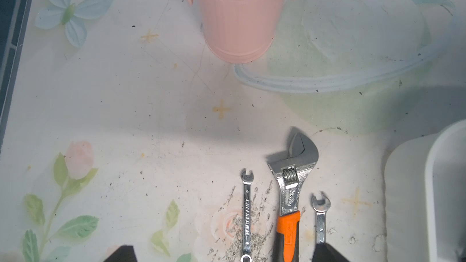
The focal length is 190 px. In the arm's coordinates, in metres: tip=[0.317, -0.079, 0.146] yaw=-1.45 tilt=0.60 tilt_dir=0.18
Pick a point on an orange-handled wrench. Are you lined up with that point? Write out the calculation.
Orange-handled wrench: pixel (287, 233)
Where the gripper would land if lowered vertically: (228, 197)
Offset right in the picture: about 0.065 m
Offset up in the picture: about -0.032 m
Picture right, in the arm's axes = (cos(yaw), sin(yaw)) = (cos(-1.45), sin(-1.45)) = (0.121, -0.993)
Picture up, in the arm's axes = (-sin(yaw), cos(yaw)) = (0.993, 0.121)
Move = offset right * picture right + offset up * picture up = 0.065 * (0.121, -0.993) + (-0.032) * (0.993, 0.121) = (-0.024, -0.068) m
Goal = tip + move = (0.317, -0.079) + (-0.024, -0.068) = (0.293, -0.147) m
Length of the move = sqrt((-0.024)^2 + (-0.068)^2) = 0.072 m
Lined up (within 0.02 m)? 0.072 >= 0.02, so no
